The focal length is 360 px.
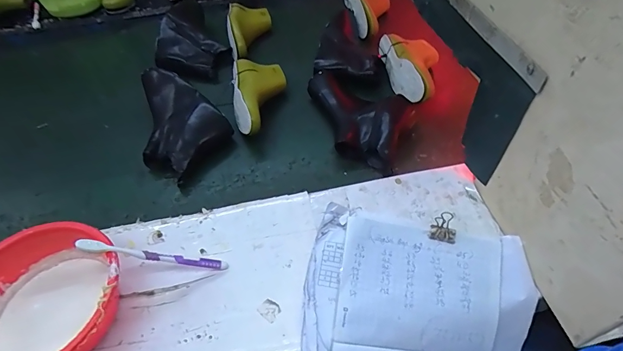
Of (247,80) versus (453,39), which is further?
(247,80)

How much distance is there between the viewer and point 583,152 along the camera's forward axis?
366 mm

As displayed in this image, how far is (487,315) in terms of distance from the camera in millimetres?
461

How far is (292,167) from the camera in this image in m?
0.665

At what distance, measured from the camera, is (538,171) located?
43.2 centimetres

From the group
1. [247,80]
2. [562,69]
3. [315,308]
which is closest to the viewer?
[562,69]

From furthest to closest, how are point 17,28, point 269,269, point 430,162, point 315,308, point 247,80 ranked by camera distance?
point 17,28 > point 247,80 > point 430,162 > point 269,269 > point 315,308

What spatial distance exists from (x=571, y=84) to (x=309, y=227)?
0.358 meters

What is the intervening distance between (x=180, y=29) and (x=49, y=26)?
1.546 ft

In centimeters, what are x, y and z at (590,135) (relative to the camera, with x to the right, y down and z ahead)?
(27.2, -3.9, 35.6)

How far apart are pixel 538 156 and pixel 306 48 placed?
715 millimetres

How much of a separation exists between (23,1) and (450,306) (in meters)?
1.416

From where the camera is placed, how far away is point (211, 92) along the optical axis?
833mm

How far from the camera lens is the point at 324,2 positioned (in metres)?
1.019

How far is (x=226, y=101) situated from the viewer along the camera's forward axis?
79.4 centimetres

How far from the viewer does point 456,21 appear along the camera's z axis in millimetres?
538

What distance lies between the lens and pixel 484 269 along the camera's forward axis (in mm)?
476

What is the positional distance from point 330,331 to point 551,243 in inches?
11.22

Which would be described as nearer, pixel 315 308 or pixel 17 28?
pixel 315 308

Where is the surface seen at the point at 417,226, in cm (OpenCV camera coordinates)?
(14.3, 6.9, 49.3)

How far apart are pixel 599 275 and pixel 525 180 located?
0.430 ft

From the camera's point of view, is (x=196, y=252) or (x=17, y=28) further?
(x=17, y=28)

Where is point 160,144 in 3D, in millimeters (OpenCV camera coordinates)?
(-270, -55, 651)
